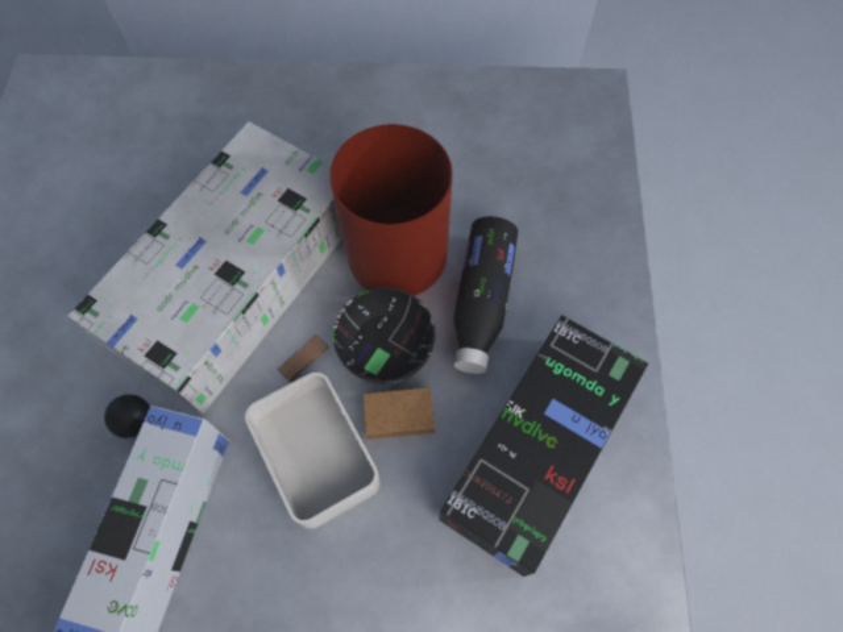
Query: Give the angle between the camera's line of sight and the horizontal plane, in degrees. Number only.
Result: 66
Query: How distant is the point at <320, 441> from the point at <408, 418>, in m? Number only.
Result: 0.085
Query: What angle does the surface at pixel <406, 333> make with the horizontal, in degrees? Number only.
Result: 1
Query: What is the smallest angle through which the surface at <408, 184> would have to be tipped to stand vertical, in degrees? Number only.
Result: 0
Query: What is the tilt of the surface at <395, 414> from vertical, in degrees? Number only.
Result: 90
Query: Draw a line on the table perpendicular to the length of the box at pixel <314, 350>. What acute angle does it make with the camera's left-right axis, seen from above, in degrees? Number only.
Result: 45
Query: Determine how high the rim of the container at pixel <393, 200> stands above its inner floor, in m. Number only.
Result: 0.132
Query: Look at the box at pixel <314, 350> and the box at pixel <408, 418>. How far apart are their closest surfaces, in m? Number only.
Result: 0.063
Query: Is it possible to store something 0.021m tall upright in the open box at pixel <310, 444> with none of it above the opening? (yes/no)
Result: yes
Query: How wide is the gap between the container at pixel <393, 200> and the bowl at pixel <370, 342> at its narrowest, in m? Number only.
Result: 0.005
